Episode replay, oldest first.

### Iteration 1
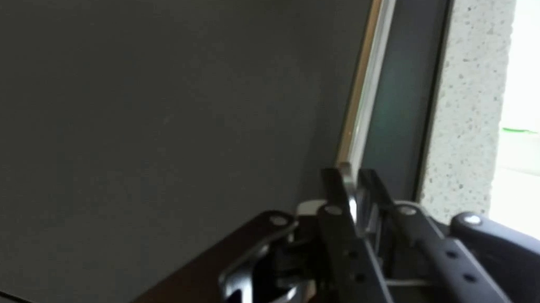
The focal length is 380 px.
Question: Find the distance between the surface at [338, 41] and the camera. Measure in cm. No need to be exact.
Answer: Approximately 25 cm.

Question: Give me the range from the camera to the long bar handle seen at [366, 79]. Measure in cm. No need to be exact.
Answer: Close to 21 cm.

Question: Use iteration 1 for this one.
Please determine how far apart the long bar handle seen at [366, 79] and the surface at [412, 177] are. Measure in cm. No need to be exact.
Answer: 6 cm or so.


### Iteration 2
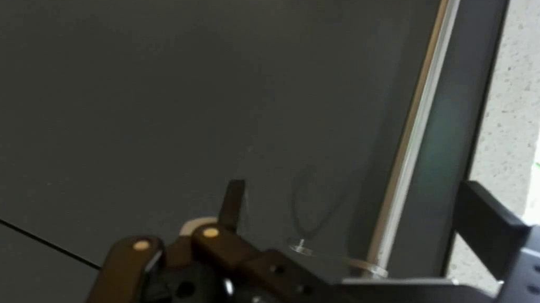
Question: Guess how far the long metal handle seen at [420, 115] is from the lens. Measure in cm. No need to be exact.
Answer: Approximately 26 cm.

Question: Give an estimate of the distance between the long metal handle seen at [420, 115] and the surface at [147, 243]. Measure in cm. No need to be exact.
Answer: Roughly 21 cm.

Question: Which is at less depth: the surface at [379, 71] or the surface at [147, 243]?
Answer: The closer one is the surface at [147, 243].


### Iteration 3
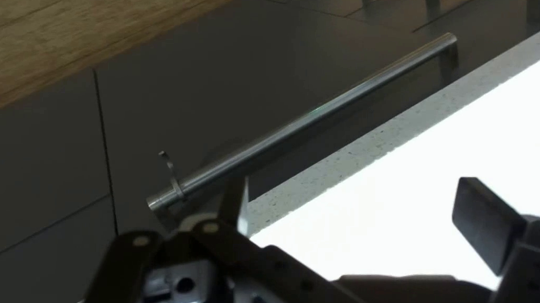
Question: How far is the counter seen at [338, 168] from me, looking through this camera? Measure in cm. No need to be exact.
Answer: Estimated at 31 cm.

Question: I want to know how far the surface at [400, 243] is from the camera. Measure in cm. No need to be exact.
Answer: Estimated at 35 cm.

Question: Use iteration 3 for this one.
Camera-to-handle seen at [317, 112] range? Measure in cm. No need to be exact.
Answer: It's 35 cm away.

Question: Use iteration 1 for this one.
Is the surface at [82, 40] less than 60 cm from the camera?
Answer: yep

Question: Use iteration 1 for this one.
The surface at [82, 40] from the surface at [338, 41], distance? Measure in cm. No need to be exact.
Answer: Close to 19 cm.

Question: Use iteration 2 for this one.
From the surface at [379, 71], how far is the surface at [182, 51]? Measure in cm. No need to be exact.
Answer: Looks like 19 cm.

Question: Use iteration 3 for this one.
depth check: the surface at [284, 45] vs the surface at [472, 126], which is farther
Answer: The surface at [284, 45].

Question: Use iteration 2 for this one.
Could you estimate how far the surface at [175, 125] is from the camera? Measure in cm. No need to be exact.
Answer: About 35 cm from the camera.

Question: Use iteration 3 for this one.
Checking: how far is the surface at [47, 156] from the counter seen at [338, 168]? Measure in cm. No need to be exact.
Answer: Close to 45 cm.

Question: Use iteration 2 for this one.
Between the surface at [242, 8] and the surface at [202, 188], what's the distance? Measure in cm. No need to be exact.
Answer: Roughly 19 cm in a straight line.

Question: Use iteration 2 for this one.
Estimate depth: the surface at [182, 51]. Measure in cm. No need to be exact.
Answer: About 38 cm.

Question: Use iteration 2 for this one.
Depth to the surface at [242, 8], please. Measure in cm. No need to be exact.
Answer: About 38 cm.

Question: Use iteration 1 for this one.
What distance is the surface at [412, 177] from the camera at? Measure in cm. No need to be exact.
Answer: Its depth is about 21 cm.

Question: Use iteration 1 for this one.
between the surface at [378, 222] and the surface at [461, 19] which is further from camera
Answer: The surface at [461, 19] sits farther back.

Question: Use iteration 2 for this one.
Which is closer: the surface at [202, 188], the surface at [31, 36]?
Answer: Looks like the surface at [202, 188].

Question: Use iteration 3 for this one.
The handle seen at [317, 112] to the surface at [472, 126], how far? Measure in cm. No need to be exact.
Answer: Estimated: 13 cm.

